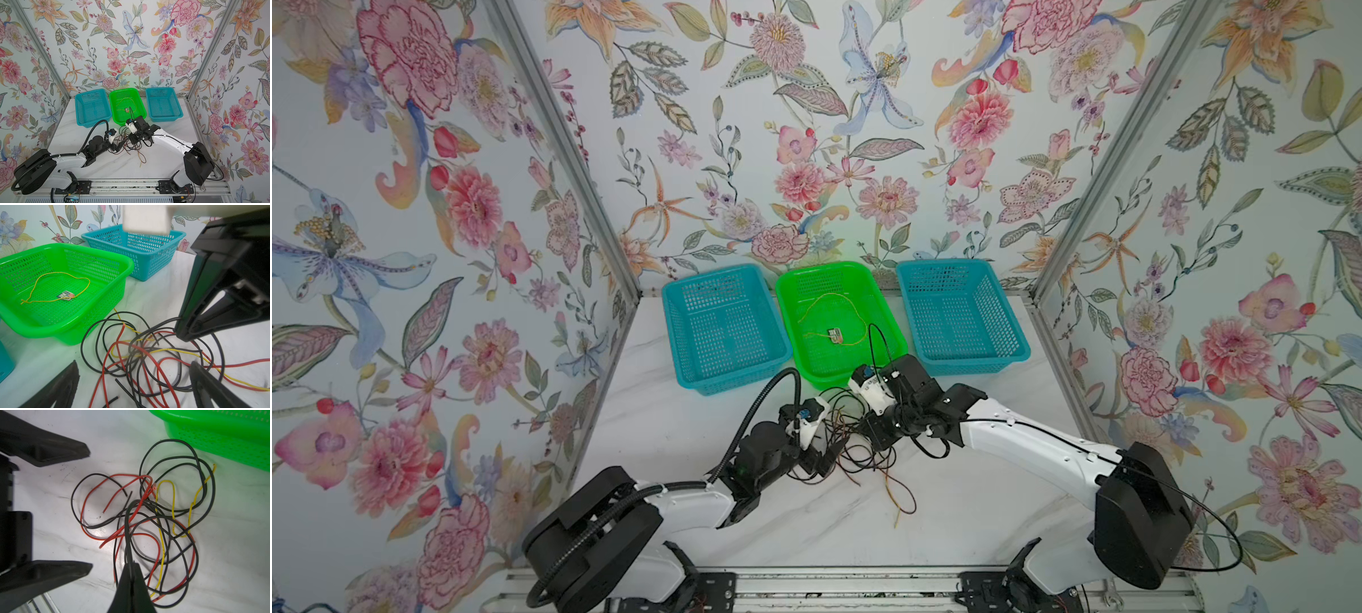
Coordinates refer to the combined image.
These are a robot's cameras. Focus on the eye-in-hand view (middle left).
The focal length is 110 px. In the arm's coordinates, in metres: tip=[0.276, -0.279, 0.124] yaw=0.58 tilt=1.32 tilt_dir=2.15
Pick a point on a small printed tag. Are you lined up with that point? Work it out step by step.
Small printed tag: at (66, 296)
Where the gripper would land if lowered vertically: (136, 400)
Gap right in the image ≈ -0.207 m
Gap up in the image ≈ 0.236 m
Image right, in the arm's axes = (cos(yaw), sin(yaw)) = (cos(0.58), sin(0.58)) = (0.836, 0.548)
Image up, in the arm's axes = (-sin(yaw), cos(yaw)) = (-0.548, 0.836)
Move = gap right × image right + gap up × image up = -0.207 × (0.836, 0.548) + 0.236 × (-0.548, 0.836) = (-0.302, 0.084) m
Target = tip + move = (0.276, -0.279) + (-0.302, 0.084) = (-0.026, -0.195) m
Length of the move = √((-0.302)² + 0.084²) = 0.313 m
Lined up (within 0.02 m)? 0.313 ≥ 0.02, so no
